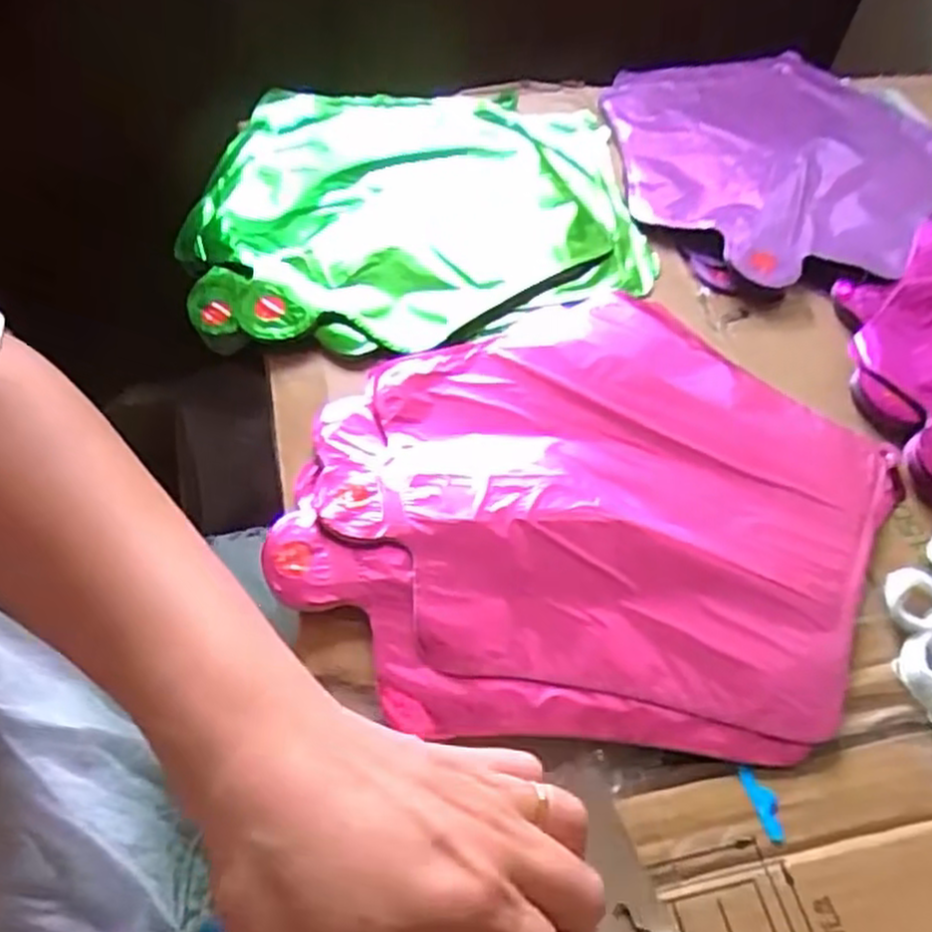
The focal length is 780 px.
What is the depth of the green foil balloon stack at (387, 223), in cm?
48.4
